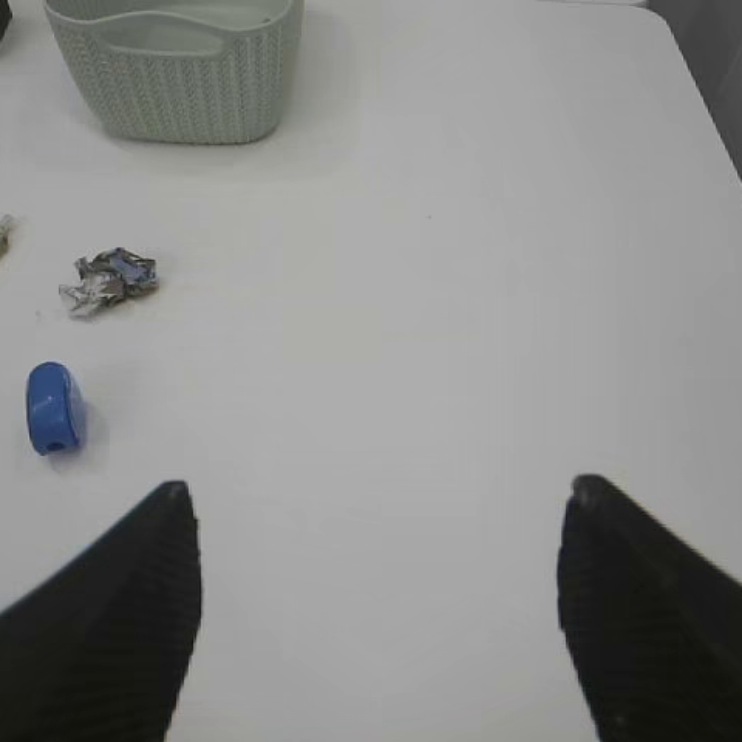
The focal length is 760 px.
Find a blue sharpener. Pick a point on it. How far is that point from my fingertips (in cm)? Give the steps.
Where the fingertips would meet: at (377, 500), depth ≈ 12.1 cm
Blue sharpener: at (51, 408), depth ≈ 34.8 cm
Ahead = object depth − fingertip depth = 34.8 − 12.1 = 22.7 cm
Right of the fingertips ≈ -15.1 cm
Down from the fingertips ≈ 0.5 cm
Straight-line distance = √(ahead² + right² + down²) = √(22.7² + (-15.1)² + 0.5²) = 27.3 cm
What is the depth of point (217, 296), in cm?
43.8
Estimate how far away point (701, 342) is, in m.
0.440
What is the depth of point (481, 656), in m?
0.323
